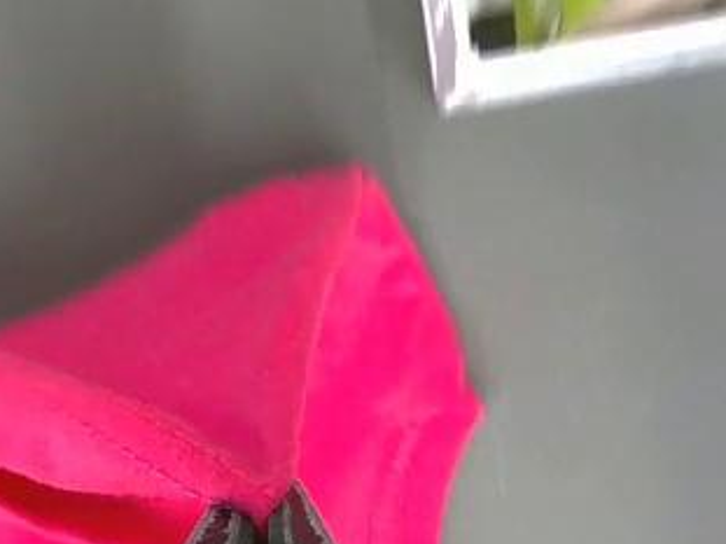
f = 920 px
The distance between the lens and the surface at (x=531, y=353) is 0.346 m.
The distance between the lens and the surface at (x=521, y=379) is 0.346 m.
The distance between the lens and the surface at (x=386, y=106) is 0.337 m.
